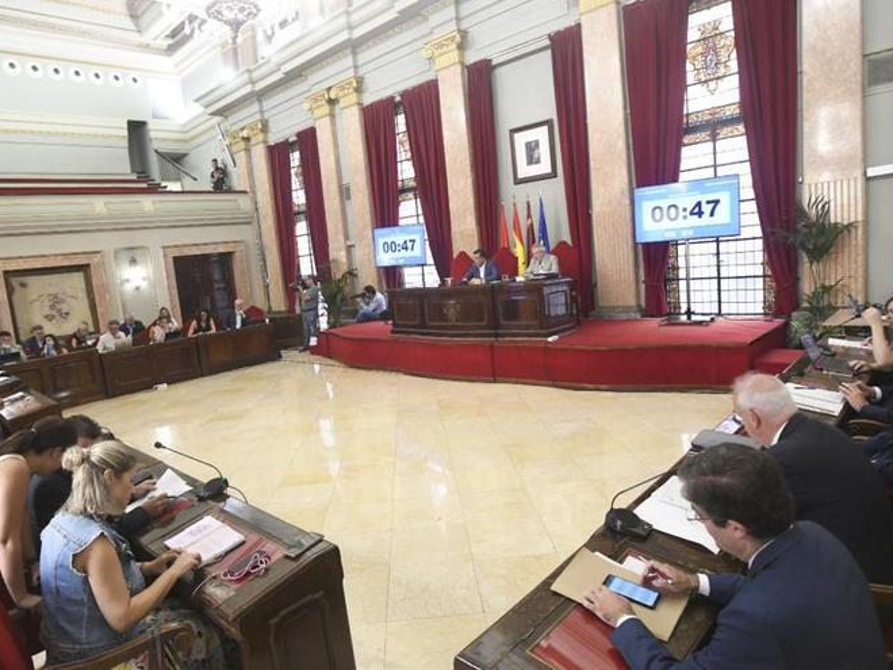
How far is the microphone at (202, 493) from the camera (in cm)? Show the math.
Edges: (157, 440), (206, 501)
Actual size across the view ≈ 35.2 cm
Size in pixels = sqrt((206 - 157)^2 + (501 - 440)^2) = 78 px
Focal length ≈ 550 px
Distance from the camera = focal length * actual size / size in pixels = 550 * 35.2 / 78 = 248.2 cm
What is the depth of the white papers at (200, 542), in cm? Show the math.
Edges: (164, 543), (245, 537)
Actual size across the view ≈ 30.5 cm
Size in pixels = sqrt((245 - 164)^2 + (543 - 537)^2) = 81 px
Distance from the camera = focal length * actual size / size in pixels = 550 * 30.5 / 81 = 207.1 cm
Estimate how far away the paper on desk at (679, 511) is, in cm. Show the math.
Edges: (670, 476), (715, 554)
Actual size across the view ≈ 29.9 cm
Size in pixels = sqrt((715 - 670)^2 + (554 - 476)^2) = 90 px
Distance from the camera = focal length * actual size / size in pixels = 550 * 29.9 / 90 = 182.7 cm
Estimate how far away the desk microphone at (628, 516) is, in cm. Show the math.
Edges: (658, 473), (640, 539)
Actual size across the view ≈ 21.5 cm
Size in pixels = sqrt((658 - 640)^2 + (539 - 473)^2) = 68 px
Distance from the camera = focal length * actual size / size in pixels = 550 * 21.5 / 68 = 173.9 cm
